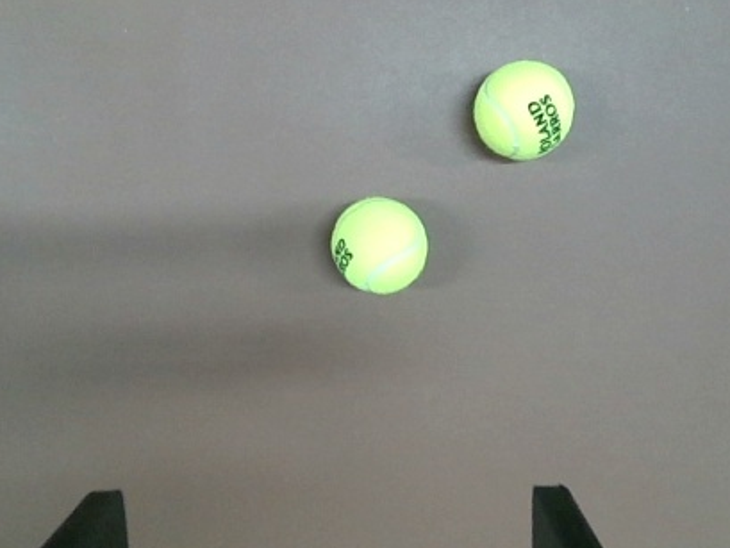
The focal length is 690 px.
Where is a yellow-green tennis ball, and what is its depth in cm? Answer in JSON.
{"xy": [523, 104], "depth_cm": 45.1}
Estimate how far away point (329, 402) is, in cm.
54.9
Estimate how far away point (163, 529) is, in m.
0.56
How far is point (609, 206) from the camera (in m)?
0.53
